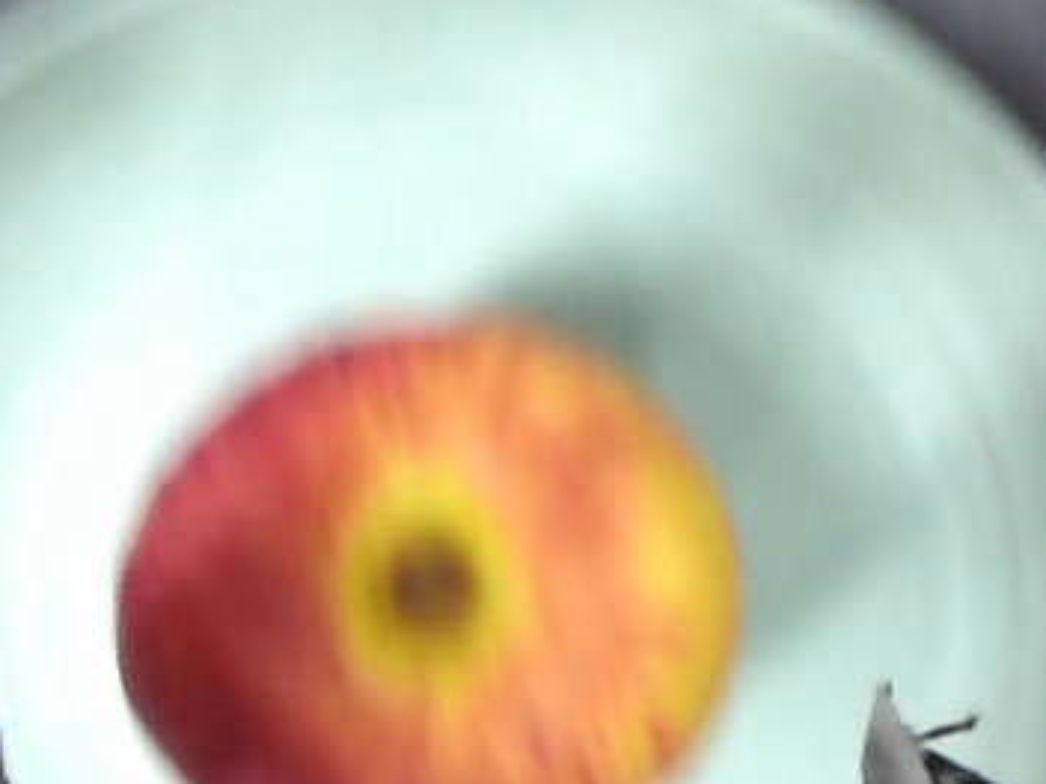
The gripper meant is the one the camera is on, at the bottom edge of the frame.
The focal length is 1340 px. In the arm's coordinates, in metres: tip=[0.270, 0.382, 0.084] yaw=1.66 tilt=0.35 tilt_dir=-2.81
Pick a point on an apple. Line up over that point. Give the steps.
Apple: at (426, 595)
Where the gripper would land: (450, 753)
Gap right in the picture ≈ -0.003 m
Gap up in the picture ≈ 0.016 m
Picture right, in the arm's axes = (cos(yaw), sin(yaw)) = (cos(1.66), sin(1.66)) = (-0.089, 0.996)
Picture up, in the arm's axes = (-sin(yaw), cos(yaw)) = (-0.996, -0.089)
Move = gap right * picture right + gap up * picture up = -0.003 * (-0.089, 0.996) + 0.016 * (-0.996, -0.089) = (-0.016, -0.004) m
Goal = tip + move = (0.270, 0.382) + (-0.016, -0.004) = (0.254, 0.378) m
Length of the move = sqrt((-0.016)^2 + (-0.004)^2) = 0.016 m
Lined up already (within 0.02 m)? 0.016 < 0.02, so yes
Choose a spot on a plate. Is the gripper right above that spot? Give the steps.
Plate: at (7, 239)
Where the gripper would land: (450, 753)
Gap right in the picture ≈ -0.070 m
Gap up in the picture ≈ 0.061 m
Picture right, in the arm's axes = (cos(yaw), sin(yaw)) = (cos(1.66), sin(1.66)) = (-0.089, 0.996)
Picture up, in the arm's axes = (-sin(yaw), cos(yaw)) = (-0.996, -0.089)
Move = gap right * picture right + gap up * picture up = -0.070 * (-0.089, 0.996) + 0.061 * (-0.996, -0.089) = (-0.055, -0.075) m
Goal = tip + move = (0.270, 0.382) + (-0.055, -0.075) = (0.215, 0.307) m
Length of the move = sqrt((-0.055)^2 + (-0.075)^2) = 0.093 m
Lined up (within 0.02 m)? 0.093 >= 0.02, so no
